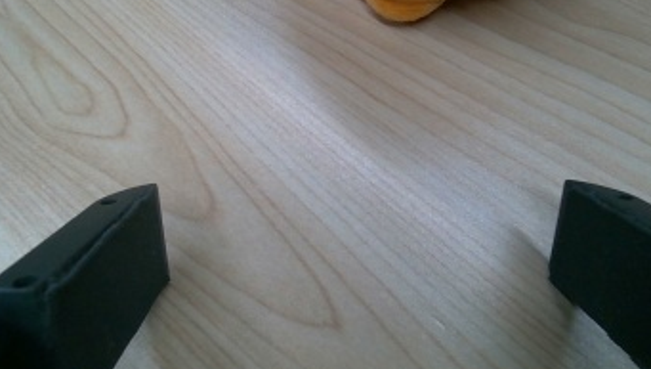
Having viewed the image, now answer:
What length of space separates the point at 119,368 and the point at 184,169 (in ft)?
0.159

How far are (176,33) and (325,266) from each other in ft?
0.290

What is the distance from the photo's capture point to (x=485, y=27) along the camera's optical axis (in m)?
0.133

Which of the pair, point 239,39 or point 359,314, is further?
point 239,39

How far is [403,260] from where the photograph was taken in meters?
0.101

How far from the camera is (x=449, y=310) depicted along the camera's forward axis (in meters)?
0.096

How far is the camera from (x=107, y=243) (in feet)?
0.214

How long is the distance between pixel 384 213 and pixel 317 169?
21 mm

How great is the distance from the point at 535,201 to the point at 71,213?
11.8 cm

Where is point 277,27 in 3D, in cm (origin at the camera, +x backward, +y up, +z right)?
(-13.2, 5.1, -1.5)

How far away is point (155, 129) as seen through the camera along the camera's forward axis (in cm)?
11.5

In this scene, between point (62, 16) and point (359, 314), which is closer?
point (359, 314)

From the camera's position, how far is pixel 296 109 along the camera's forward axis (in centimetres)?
11.8

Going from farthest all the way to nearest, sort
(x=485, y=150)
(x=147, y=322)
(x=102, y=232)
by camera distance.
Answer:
(x=485, y=150)
(x=147, y=322)
(x=102, y=232)

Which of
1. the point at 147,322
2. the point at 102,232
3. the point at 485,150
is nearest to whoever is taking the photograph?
the point at 102,232

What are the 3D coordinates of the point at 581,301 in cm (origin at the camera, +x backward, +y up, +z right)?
(-8.0, -2.2, 4.9)

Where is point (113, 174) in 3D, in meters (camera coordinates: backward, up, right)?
(-0.109, 0.003, -0.056)

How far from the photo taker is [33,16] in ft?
0.433

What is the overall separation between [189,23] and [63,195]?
65 mm

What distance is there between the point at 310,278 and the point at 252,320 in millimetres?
16

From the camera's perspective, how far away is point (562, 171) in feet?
0.366

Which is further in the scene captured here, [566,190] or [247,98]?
[247,98]

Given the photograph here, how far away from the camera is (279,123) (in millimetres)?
116
